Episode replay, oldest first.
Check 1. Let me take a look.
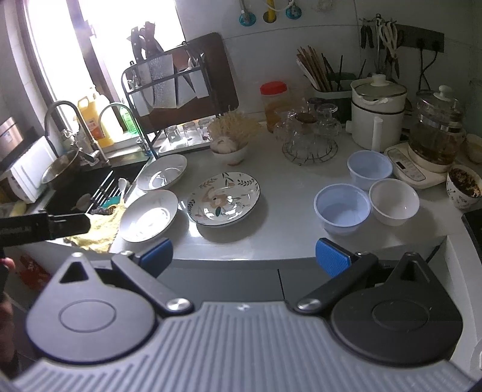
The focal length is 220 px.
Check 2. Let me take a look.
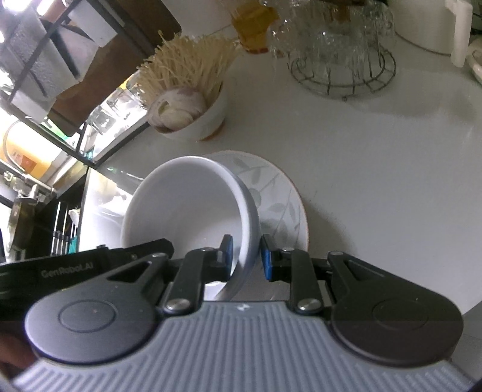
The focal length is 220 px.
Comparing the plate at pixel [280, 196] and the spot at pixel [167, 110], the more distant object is the spot at pixel [167, 110].
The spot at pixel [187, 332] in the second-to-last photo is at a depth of 0.04 metres.
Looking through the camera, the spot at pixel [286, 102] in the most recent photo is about 0.30 metres away.
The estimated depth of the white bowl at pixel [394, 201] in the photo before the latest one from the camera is 0.43 metres.
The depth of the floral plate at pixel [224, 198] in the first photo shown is 0.56 metres.
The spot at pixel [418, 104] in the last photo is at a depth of 0.21 metres.
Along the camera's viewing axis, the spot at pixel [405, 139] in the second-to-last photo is 0.56 metres out.
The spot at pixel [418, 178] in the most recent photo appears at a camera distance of 0.18 metres.
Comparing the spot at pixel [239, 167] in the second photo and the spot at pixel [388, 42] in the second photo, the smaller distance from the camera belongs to the spot at pixel [239, 167] in the second photo.
